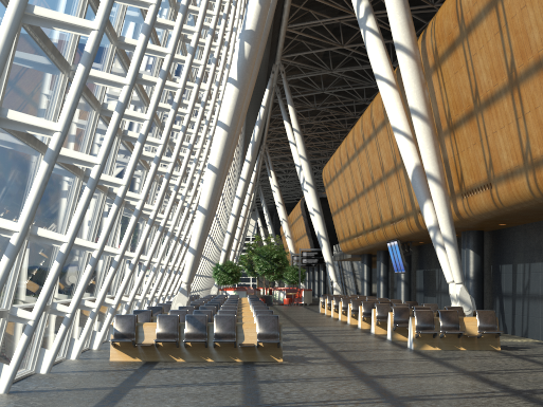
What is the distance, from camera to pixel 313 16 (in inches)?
2211

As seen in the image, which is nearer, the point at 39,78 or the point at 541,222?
the point at 39,78

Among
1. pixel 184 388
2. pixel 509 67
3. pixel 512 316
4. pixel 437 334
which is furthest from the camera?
pixel 512 316

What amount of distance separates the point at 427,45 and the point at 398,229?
37.1ft

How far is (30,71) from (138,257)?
9874mm

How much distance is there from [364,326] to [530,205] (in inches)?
418

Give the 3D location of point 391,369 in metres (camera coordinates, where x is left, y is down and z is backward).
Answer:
(-2.04, 2.84, -15.97)

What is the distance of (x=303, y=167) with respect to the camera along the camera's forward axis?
187 ft

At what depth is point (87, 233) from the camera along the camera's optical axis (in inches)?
672

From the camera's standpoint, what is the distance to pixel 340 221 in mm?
51231

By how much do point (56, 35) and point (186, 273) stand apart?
14.0 meters

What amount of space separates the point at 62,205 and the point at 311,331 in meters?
14.8

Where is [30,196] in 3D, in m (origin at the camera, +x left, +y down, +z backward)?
(2.51, -0.08, -9.58)

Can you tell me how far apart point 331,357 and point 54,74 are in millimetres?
8829

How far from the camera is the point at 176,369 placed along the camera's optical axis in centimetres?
1565

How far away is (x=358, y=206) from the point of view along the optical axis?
4317cm

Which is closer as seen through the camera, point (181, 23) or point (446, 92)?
point (181, 23)

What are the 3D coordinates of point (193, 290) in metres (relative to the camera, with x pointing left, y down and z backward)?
(4.43, 4.91, -52.46)

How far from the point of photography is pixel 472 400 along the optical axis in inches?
469

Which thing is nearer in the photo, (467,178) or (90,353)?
(90,353)

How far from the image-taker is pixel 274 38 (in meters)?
50.5

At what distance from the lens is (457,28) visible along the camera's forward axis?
70.3 feet

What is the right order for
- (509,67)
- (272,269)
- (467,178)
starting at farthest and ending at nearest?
(272,269)
(467,178)
(509,67)
